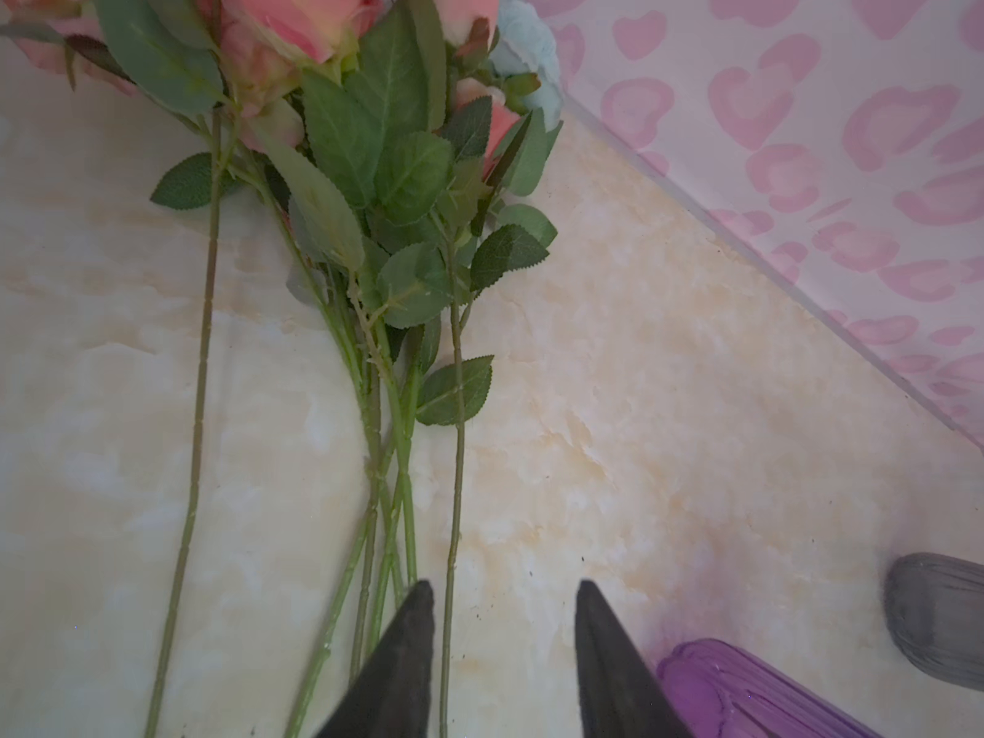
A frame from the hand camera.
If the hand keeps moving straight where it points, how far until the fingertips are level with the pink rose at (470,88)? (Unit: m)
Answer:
around 0.170 m
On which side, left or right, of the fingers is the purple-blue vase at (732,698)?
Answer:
right
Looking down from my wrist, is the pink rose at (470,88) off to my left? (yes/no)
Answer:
yes
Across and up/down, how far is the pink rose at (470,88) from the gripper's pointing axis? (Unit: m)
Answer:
left: 0.012 m; up: 0.111 m
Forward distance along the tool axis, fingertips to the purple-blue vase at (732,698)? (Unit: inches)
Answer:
around 2.5 in
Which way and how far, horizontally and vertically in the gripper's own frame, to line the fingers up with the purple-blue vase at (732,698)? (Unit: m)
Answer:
right: 0.130 m; down: 0.167 m
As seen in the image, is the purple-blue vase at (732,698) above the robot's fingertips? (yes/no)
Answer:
no
